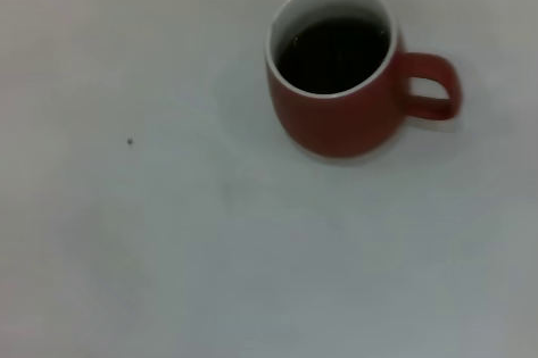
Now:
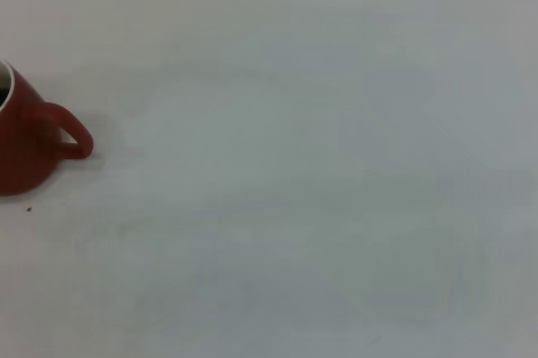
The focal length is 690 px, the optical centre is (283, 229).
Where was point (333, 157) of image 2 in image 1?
[491, 152]
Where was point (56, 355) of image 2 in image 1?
[135, 325]
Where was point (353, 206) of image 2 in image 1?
[501, 222]
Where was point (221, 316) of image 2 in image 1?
[318, 325]
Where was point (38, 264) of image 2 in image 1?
[130, 213]
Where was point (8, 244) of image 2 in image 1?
[102, 182]
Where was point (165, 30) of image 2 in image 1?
out of view
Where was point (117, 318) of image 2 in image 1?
[205, 299]
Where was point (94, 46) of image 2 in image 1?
out of view
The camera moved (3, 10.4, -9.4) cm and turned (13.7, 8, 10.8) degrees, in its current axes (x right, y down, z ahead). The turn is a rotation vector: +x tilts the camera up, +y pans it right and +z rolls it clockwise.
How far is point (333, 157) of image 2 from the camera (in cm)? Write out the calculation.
Same point in image 1: (491, 152)
Lens distortion: small
With the camera's turn undone = (491, 152) rotated by (-13.7, -8, -10.8) degrees = (387, 289)
Parallax in y = 289 − 157 = 132 px
Pixels from centre = 289 − 229 = 60 px
Depth = (focal length × move down − pixels from centre × move ahead) ÷ parallax = (690 × 10.4 − 60 × (-9.4)) ÷ 132 = (7176 − (-564)) ÷ 132 = 7740 ÷ 132 = 58.6 cm
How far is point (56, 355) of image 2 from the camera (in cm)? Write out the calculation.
Same point in image 1: (135, 325)
Lens distortion: small
With the camera's turn undone = (135, 325) rotated by (-13.7, -8, -10.8) degrees = (56, 549)
Parallax in y = 549 − 355 = 194 px
Pixels from centre = 549 − 229 = 320 px
Depth = (focal length × move down − pixels from centre × move ahead) ÷ parallax = (690 × 10.4 − 320 × (-9.4)) ÷ 194 = (7176 − (-3008)) ÷ 194 = 10184 ÷ 194 = 52.5 cm
